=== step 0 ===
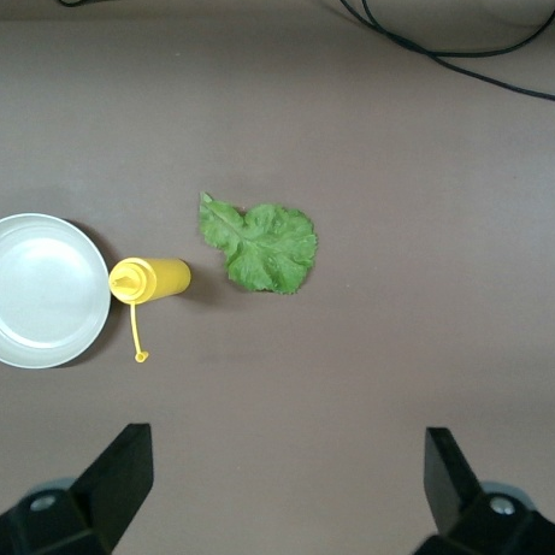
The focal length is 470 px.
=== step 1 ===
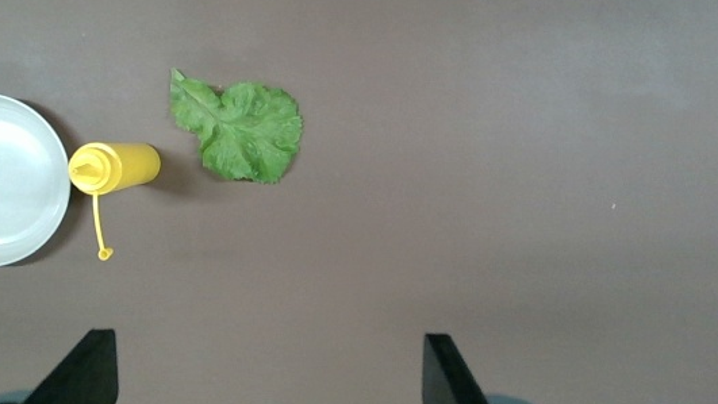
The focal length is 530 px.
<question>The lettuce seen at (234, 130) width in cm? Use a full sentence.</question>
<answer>The width across the lettuce seen at (234, 130) works out to 14.4 cm.</answer>
